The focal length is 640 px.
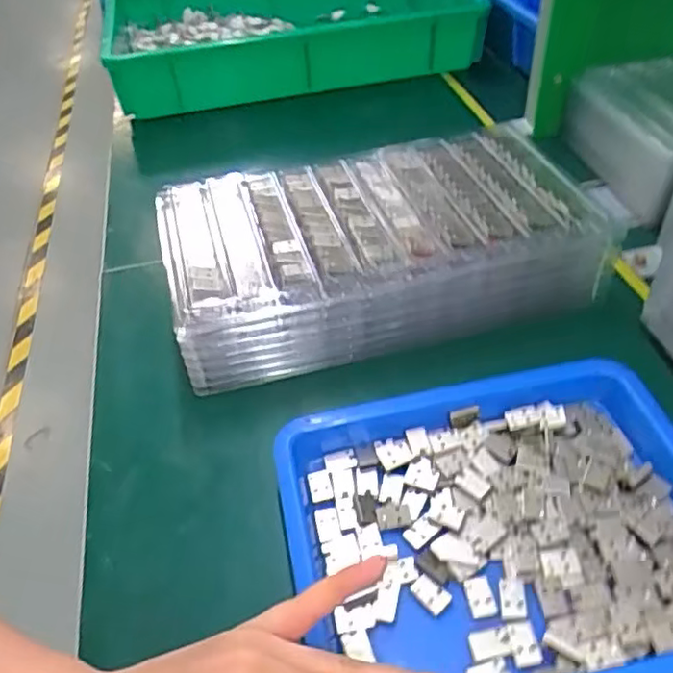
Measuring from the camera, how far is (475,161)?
0.494m

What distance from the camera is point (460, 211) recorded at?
1.462 ft

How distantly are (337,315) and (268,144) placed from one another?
413 millimetres

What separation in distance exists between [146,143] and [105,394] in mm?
432

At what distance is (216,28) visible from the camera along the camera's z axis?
93.7 cm

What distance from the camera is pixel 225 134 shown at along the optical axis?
28.93 inches

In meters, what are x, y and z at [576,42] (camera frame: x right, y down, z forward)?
(0.256, -0.314, 0.683)

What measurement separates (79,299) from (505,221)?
2140 mm

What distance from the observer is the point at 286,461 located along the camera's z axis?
356 millimetres

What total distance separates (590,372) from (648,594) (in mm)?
128

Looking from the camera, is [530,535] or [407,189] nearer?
[530,535]

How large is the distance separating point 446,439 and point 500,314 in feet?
0.376

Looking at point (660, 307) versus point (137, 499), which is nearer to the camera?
point (137, 499)

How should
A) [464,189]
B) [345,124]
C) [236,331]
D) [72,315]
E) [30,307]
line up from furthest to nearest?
[72,315] > [30,307] > [345,124] > [464,189] > [236,331]

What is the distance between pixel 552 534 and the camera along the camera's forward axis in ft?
1.066

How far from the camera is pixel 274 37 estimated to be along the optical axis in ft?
2.447

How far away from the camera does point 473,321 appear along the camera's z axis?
442 mm

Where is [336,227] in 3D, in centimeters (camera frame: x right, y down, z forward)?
(0.0, -7.6, 44.3)

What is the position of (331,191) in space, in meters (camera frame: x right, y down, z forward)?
(-0.004, -0.109, 0.481)

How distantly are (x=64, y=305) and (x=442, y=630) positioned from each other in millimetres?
2252

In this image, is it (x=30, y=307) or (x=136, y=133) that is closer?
(x=136, y=133)

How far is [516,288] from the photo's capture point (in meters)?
0.427

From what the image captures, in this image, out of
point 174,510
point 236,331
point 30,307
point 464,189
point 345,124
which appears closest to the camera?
point 174,510
